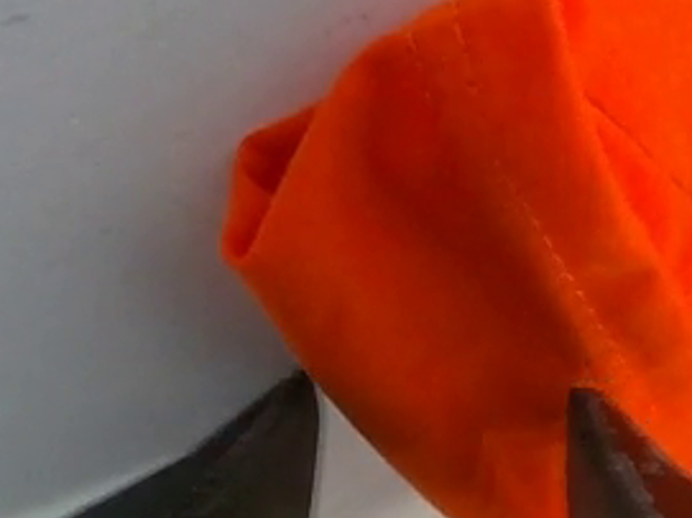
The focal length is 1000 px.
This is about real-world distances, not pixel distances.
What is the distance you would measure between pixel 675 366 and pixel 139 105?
8.6 centimetres

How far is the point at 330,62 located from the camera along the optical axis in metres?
0.126

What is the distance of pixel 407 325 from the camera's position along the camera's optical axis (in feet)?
0.447

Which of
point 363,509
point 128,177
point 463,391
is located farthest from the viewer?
point 363,509

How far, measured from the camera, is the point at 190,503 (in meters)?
0.097

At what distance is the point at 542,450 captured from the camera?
0.150 meters

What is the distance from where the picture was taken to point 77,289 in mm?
126

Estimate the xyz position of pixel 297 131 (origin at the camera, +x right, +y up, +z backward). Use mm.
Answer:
(-6, 16, -127)

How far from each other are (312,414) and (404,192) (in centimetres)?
4.0

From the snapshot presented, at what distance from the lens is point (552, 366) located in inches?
5.63

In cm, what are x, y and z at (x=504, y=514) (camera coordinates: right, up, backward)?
(2.5, -4.0, -15.2)

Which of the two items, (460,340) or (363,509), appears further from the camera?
(363,509)

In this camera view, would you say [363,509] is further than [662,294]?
Yes

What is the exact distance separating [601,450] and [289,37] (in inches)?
2.40

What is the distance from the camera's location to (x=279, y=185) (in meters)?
0.125

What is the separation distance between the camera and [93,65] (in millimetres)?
113

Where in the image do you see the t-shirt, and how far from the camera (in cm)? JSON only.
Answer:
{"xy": [688, 179], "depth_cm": 16.3}

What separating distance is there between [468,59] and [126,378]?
0.061m
